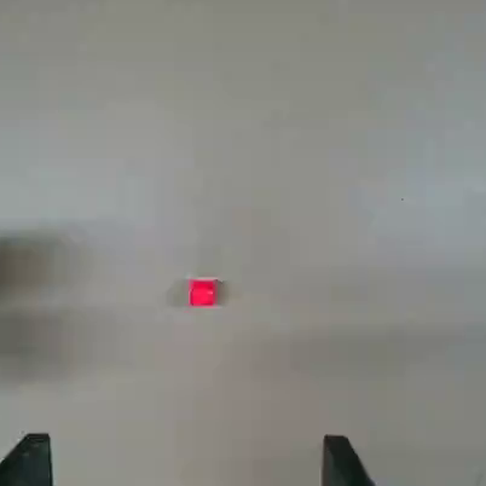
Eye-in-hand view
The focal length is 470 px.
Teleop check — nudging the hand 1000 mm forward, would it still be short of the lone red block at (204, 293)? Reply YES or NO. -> NO
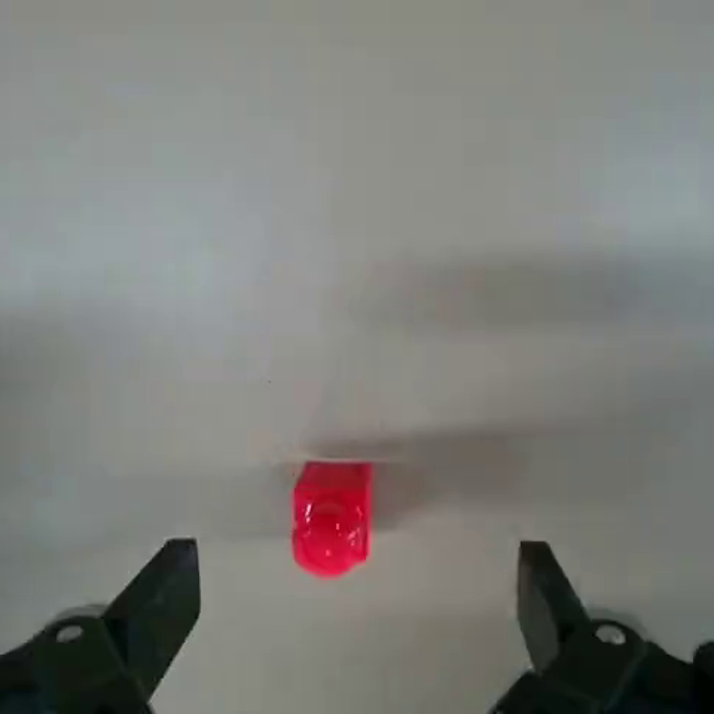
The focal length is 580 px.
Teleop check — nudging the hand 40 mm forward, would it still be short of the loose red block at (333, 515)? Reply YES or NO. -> YES
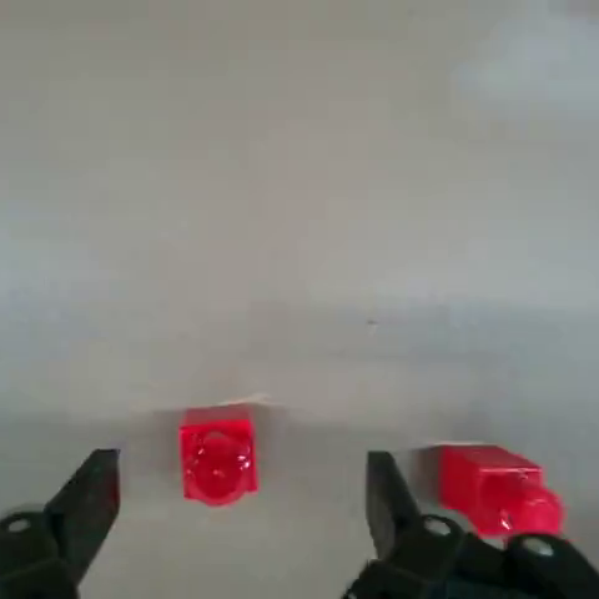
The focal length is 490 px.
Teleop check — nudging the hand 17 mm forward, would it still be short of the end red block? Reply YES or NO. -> YES
